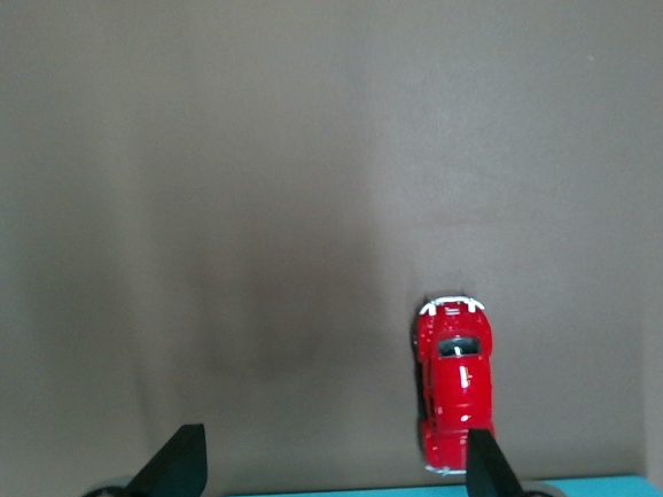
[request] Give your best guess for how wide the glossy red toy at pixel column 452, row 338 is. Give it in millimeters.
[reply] roughly 40 mm
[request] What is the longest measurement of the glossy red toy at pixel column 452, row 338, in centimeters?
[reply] roughly 10.6 cm
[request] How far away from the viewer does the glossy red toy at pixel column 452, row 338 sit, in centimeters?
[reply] roughly 25.7 cm
